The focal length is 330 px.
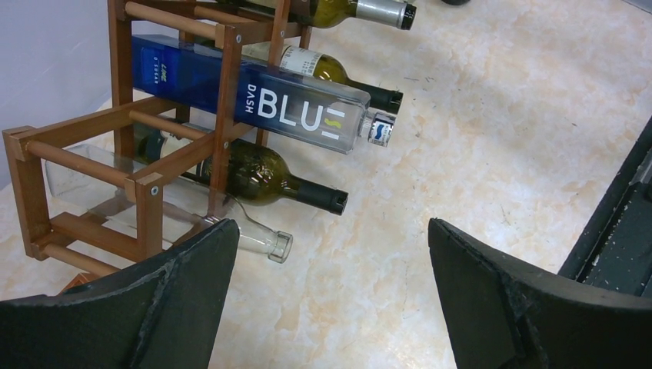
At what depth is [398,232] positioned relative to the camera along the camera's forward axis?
0.47 metres

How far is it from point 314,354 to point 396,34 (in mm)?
521

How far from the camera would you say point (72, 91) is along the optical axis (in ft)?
1.67

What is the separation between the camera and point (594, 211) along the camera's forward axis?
0.47 meters

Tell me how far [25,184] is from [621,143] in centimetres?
73.8

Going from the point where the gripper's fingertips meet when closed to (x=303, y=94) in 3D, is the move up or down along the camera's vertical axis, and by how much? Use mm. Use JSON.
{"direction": "up", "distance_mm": 110}

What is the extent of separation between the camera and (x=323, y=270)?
45.2 centimetres

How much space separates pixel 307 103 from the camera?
0.34m

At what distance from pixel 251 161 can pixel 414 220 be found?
0.24 meters

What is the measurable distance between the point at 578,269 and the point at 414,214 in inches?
9.10

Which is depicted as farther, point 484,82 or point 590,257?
point 484,82

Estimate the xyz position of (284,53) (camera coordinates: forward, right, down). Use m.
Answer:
(0.428, -0.061, -0.169)

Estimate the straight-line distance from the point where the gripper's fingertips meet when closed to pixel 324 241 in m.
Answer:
0.32

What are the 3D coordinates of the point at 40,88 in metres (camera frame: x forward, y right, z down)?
(0.470, -0.417, -0.138)

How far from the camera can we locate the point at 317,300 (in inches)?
17.28

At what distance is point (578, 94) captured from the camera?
53.0 centimetres

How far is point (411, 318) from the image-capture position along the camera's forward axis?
0.43 m

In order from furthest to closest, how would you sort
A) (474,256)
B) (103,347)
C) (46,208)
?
(46,208)
(474,256)
(103,347)

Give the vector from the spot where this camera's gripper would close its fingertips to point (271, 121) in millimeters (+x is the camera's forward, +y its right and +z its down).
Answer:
(208, -65, -87)

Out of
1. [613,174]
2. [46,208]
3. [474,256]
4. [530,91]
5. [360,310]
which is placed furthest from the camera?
[530,91]

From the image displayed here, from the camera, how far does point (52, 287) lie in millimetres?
450

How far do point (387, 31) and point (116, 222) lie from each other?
505 millimetres

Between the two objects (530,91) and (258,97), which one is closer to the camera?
(258,97)

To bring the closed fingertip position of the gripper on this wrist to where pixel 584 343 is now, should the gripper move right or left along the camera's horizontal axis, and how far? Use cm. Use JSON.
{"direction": "right", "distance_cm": 4.6}

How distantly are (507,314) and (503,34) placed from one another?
2.050 feet

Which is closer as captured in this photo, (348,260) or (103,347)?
(103,347)

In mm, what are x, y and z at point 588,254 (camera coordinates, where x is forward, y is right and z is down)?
(451, 354, 96)
